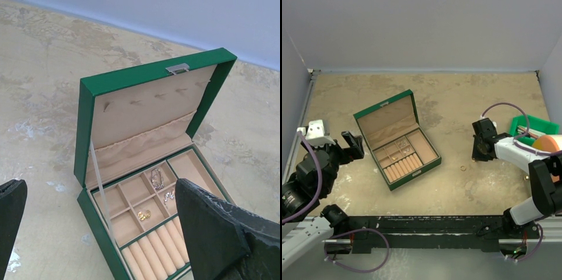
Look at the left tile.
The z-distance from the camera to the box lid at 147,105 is 34.2 centimeters.
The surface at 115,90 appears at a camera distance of 25.7 centimeters.
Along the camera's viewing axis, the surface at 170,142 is 45.5 centimeters out.
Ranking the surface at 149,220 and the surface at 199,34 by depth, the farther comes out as the surface at 199,34.
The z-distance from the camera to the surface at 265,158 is 61.4 centimeters.
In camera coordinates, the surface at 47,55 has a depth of 52.3 centimeters.
